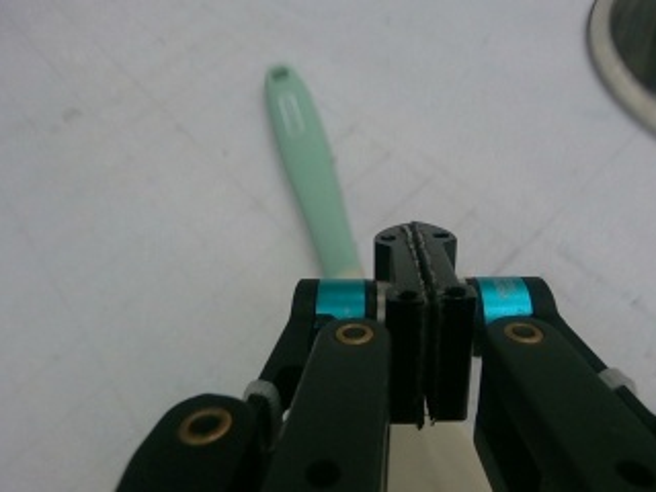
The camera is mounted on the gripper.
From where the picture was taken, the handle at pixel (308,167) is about 0.16 m away.
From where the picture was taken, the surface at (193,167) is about 0.17 m away.
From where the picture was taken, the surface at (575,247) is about 0.13 m away.
